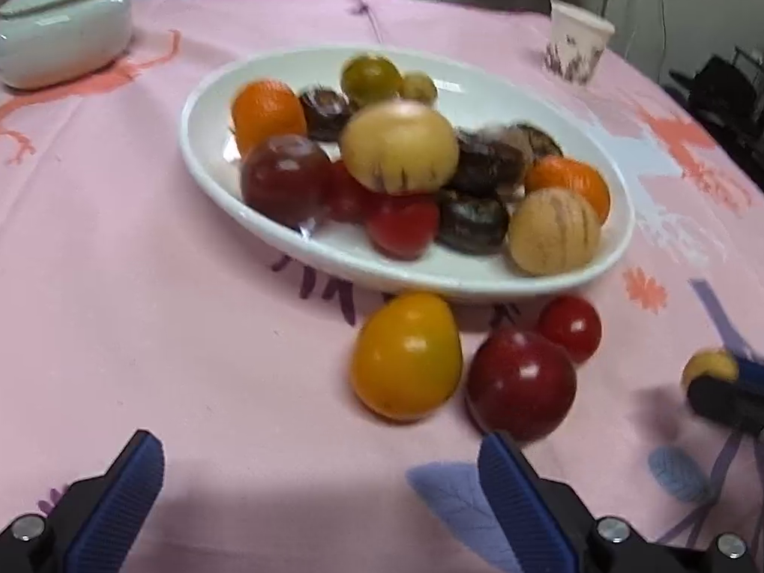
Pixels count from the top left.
For my lab report, what is the width of the orange-yellow tomato at (404, 373)? Answer in mm. A rough figure will do. Return JSON. -> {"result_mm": 38}
how far between the orange-yellow tomato at (404, 373) and the tan fruit at (554, 224)
Answer in mm. A rough figure will do. Return JSON. -> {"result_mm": 88}
Do you think the white plate or the orange-yellow tomato at (404, 373) is closer to the camera? Return JSON. -> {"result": "orange-yellow tomato"}
